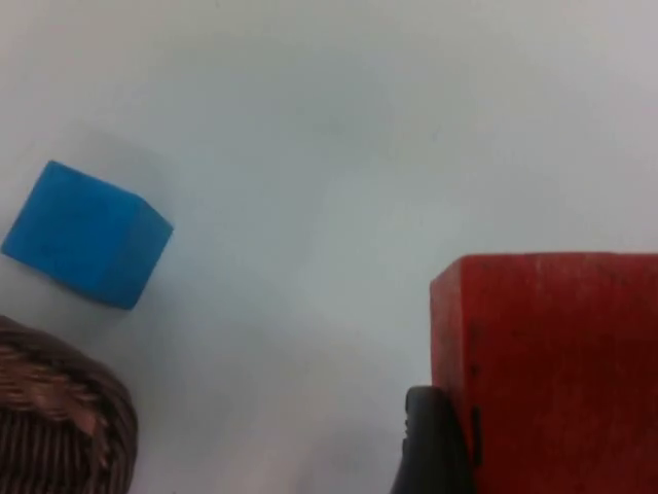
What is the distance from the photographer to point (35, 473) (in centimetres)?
29.0

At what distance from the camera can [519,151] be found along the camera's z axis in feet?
1.090

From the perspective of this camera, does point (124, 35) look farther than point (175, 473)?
Yes

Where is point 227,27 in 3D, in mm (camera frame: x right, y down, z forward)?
(-60, -130, 358)

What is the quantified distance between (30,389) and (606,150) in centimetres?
29.9

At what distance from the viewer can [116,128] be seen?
34.6cm

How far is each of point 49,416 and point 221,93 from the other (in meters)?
0.186

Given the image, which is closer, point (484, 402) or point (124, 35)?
point (484, 402)

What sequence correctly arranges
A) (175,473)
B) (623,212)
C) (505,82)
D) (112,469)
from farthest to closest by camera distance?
(505,82) → (623,212) → (175,473) → (112,469)

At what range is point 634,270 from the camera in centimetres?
9.1

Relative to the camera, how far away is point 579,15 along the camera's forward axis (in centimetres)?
35.0

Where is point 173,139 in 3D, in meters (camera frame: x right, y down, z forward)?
(-0.087, -0.064, 0.343)

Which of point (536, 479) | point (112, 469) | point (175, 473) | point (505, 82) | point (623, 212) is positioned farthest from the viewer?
point (505, 82)

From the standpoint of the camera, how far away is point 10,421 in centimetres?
29.5

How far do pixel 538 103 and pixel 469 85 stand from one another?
0.123ft

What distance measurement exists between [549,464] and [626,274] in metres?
0.029

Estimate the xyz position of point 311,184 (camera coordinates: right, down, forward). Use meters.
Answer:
(-0.012, -0.039, 0.333)

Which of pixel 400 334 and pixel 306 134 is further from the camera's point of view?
pixel 306 134

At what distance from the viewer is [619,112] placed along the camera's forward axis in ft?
1.099

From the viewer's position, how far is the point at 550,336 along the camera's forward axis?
91 mm

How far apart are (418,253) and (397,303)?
0.028 metres

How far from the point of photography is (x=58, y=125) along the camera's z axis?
0.348 m

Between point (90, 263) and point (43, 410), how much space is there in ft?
0.237
